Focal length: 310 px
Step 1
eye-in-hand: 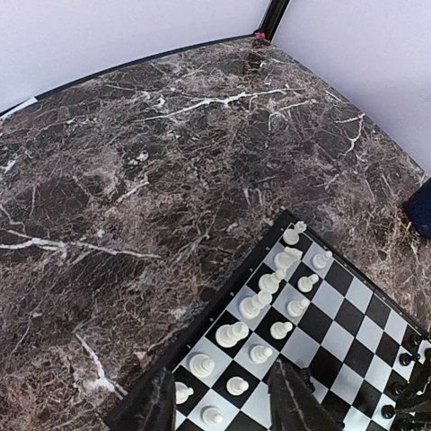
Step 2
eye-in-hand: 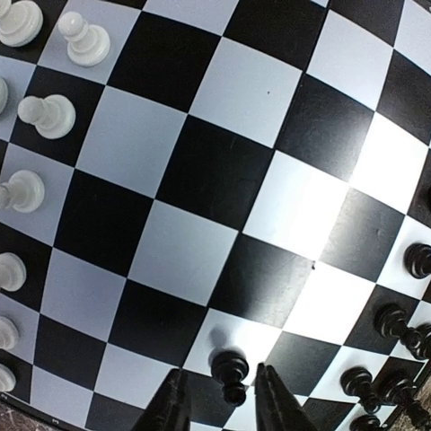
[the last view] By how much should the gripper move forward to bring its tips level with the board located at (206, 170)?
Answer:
approximately 4.0 centimetres
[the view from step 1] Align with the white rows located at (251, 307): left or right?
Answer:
right
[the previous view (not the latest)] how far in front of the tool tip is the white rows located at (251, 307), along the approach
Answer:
approximately 14.4 centimetres
